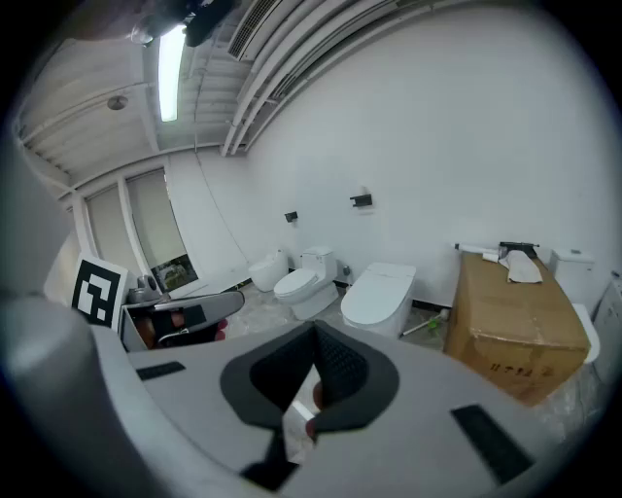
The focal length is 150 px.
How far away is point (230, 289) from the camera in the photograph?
268.8 centimetres

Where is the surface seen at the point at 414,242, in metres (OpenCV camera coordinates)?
(0.808, -0.050, 1.036)

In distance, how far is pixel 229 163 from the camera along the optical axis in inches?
97.31

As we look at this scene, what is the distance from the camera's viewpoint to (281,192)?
210.8 centimetres

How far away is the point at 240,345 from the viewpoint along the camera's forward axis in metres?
0.07

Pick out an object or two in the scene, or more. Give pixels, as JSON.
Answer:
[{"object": "cardboard box", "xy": [514, 315]}]

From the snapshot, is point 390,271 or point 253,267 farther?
point 253,267

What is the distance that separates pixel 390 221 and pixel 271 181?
1.91 metres

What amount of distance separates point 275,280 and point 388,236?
184.4cm

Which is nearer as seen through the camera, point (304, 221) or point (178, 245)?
point (304, 221)

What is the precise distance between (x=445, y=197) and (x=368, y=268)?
779 mm

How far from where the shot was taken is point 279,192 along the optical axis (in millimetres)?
2144

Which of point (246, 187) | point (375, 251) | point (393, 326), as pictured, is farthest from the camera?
point (246, 187)

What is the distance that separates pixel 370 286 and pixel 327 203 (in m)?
0.99

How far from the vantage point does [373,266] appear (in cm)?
117.8

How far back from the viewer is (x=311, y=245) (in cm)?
206.0

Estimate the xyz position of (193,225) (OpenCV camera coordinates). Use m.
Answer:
(-2.156, -0.429, 2.196)

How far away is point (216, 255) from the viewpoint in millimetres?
2504
